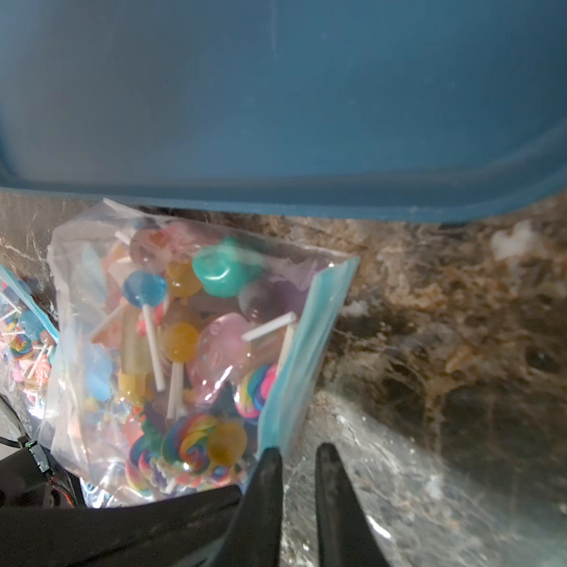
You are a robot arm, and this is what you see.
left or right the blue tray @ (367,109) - right
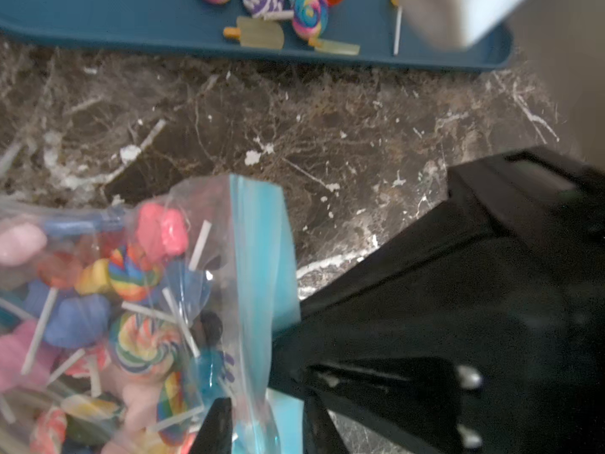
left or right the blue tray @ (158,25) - left
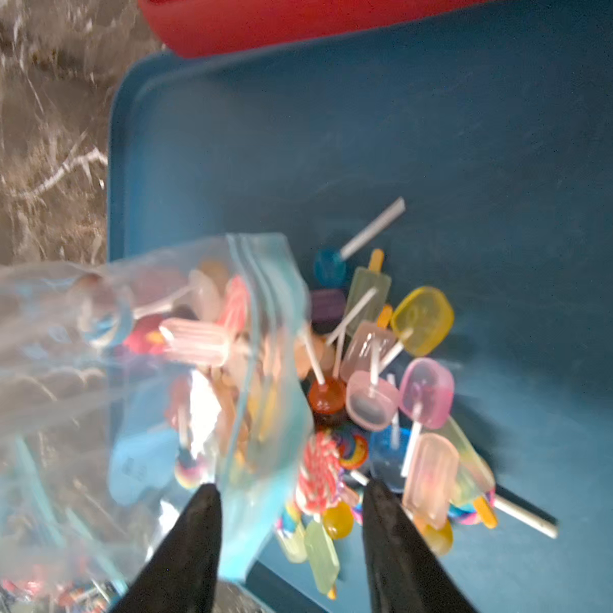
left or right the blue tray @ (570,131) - right
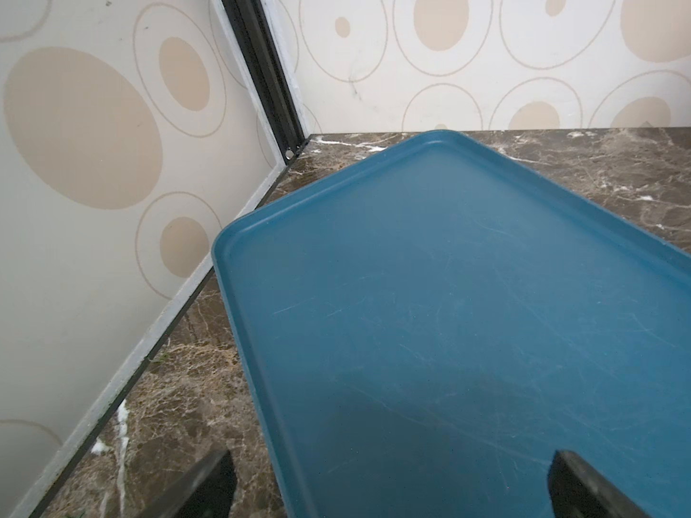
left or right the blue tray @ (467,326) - right
